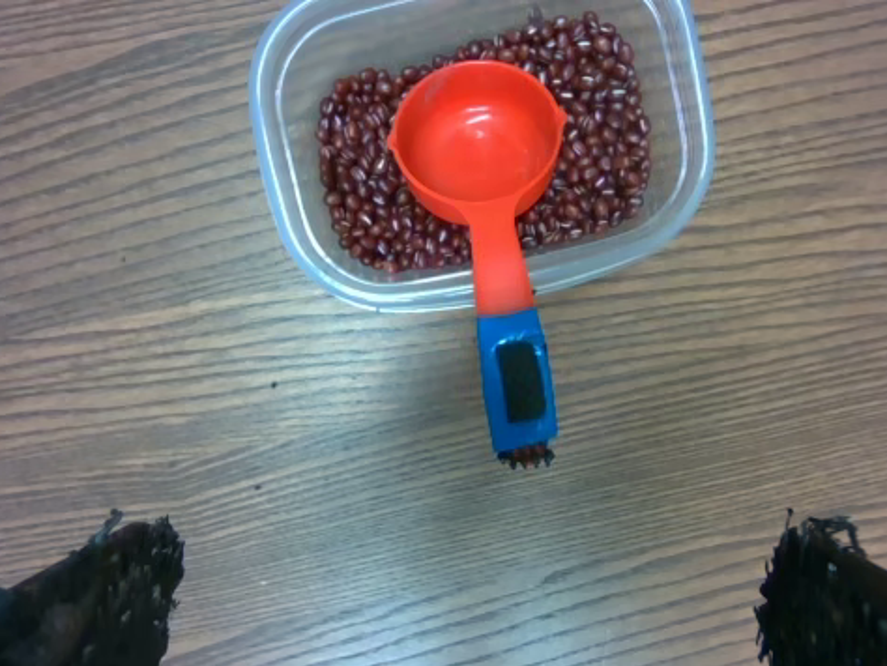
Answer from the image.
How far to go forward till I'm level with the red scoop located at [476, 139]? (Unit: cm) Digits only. 18.7
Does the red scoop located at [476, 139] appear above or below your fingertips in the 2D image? above
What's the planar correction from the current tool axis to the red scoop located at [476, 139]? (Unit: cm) left: 0.3 and up: 4.0
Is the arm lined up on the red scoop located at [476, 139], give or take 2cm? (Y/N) N
